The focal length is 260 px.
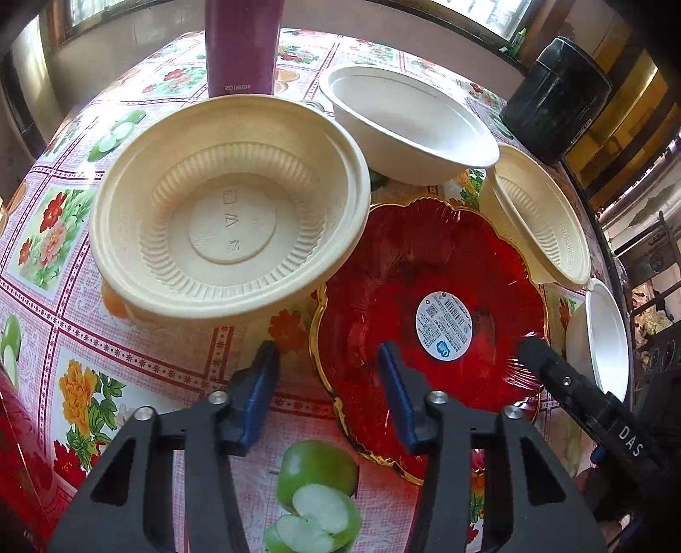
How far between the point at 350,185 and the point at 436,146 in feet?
0.50

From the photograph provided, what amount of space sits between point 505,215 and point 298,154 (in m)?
0.15

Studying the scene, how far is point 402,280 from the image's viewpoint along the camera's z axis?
156 millimetres

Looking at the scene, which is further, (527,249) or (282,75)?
(282,75)

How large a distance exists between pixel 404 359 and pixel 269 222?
0.11 metres

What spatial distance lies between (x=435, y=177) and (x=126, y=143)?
0.883ft

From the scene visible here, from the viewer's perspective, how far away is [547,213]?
7.87 inches

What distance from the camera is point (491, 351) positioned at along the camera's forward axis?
0.15m

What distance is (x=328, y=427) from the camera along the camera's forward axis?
4.60 inches

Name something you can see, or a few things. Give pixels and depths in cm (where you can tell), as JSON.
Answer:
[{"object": "red glass plate", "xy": [426, 272]}, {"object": "purple thermos", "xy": [240, 43]}, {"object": "black kettle", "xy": [553, 98]}, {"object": "white bowl", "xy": [408, 127], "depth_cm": 22.1}, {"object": "tan bowl", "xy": [230, 212], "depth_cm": 15.4}]

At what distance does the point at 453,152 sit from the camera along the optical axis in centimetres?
19.6

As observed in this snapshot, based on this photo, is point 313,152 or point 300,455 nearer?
point 300,455

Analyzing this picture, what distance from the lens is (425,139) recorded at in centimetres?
21.8

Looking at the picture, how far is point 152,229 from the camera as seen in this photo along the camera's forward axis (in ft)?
0.44

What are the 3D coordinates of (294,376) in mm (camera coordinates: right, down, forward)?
(-16, 49, 125)

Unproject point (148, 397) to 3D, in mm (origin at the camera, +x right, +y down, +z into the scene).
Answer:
(-93, 61, 103)

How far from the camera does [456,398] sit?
0.13 metres

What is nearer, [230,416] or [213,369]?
[230,416]
